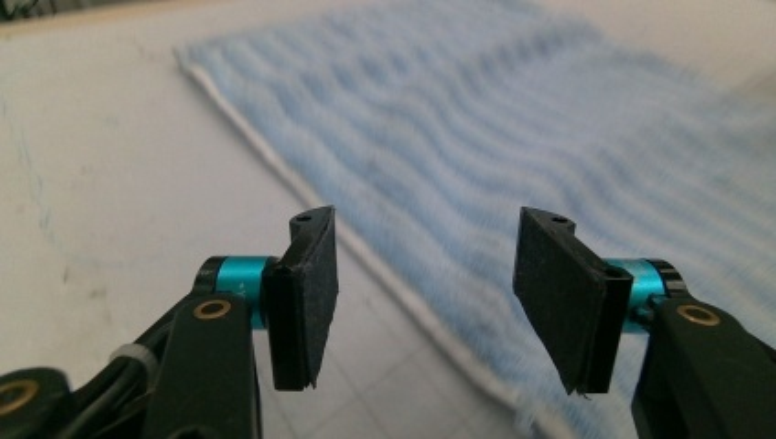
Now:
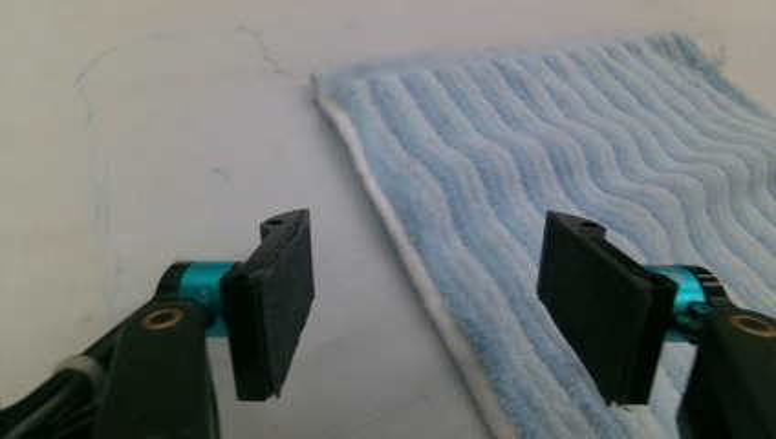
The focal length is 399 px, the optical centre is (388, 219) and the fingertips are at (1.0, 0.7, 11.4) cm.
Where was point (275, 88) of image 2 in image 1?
[148, 66]
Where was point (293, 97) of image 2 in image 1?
[162, 68]
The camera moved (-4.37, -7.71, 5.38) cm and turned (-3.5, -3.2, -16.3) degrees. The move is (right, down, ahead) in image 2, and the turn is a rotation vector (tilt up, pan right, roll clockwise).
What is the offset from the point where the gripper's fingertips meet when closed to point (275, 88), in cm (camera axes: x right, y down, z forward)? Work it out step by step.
Match in image 1: (148, 66)
Lens distortion: small
Without the rotation = (148, 66) rotated by (3.5, 3.2, 16.3) degrees = (226, -17)
Shift in y = -17 - 88 = -105 px
Pixels from centre = -17 - 219 = -236 px
Depth = (focal length × move down - pixels from centre × move ahead) / shift = (399 × (-7.71) - (-236) × 5.38) / (-105) = (-3076.29 - (-1269.68)) / (-105) = -1806.61 / (-105) = 17.2 cm
Right of the camera = (x - centre x) × depth / focal length = (275 - 388) × 17.2 / 399 = -4.9 cm
Down from the camera = (y - centre y) × depth / focal length = (88 - 219) × 17.2 / 399 = -5.6 cm
Offset = (right, down, depth) - fingertips = (-4.9, -5.6, 17.2) - (1.0, 0.7, 11.4) = (-5.9, -6.3, 5.8) cm
If I closed now, would that point be between the fingertips? no
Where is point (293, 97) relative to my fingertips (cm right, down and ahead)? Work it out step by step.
Match in image 1: (162, 68)
Lens distortion: small
Without the rotation = (162, 68) rotated by (3.5, 3.2, 16.3) degrees = (238, -11)
Shift in y = -11 - 97 = -108 px
Pixels from centre = -11 - 219 = -230 px
Depth = (focal length × move down - pixels from centre × move ahead) / shift = (399 × (-7.71) - (-230) × 5.38) / (-108) = (-3076.29 - (-1237.4)) / (-108) = -1838.89 / (-108) = 17.0 cm
Right of the camera = (x - centre x) × depth / focal length = (293 - 388) × 17.0 / 399 = -4.0 cm
Down from the camera = (y - centre y) × depth / focal length = (97 - 219) × 17.0 / 399 = -5.2 cm
Offset = (right, down, depth) - fingertips = (-4.0, -5.2, 17.0) - (1.0, 0.7, 11.4) = (-5.0, -5.9, 5.6) cm
If I closed now, would that point be between the fingertips? no
